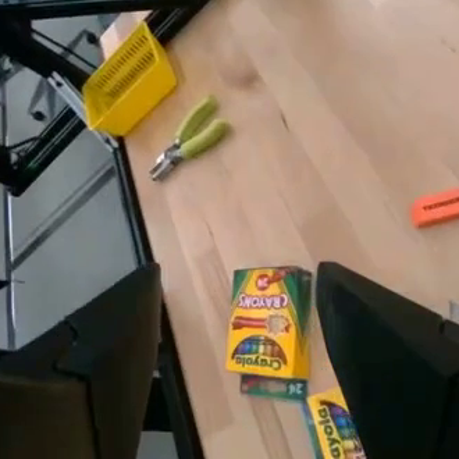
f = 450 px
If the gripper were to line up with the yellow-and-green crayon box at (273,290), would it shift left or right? Pretty sure it's right.
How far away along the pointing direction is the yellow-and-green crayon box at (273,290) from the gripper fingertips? Roughly 265 mm ahead of the tips.
